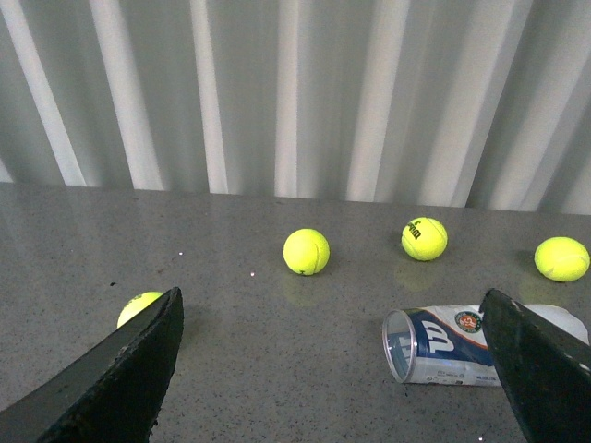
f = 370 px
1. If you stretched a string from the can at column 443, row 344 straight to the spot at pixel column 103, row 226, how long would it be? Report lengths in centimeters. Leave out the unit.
55.7
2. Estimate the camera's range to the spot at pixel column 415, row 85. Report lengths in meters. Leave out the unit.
0.640
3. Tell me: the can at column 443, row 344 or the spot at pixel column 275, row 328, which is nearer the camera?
can at column 443, row 344
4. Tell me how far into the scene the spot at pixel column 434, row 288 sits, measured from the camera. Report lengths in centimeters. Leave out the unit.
53.7
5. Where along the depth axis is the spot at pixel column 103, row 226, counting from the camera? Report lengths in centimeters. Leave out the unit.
62.9
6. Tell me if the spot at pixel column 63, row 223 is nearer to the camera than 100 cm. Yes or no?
Yes
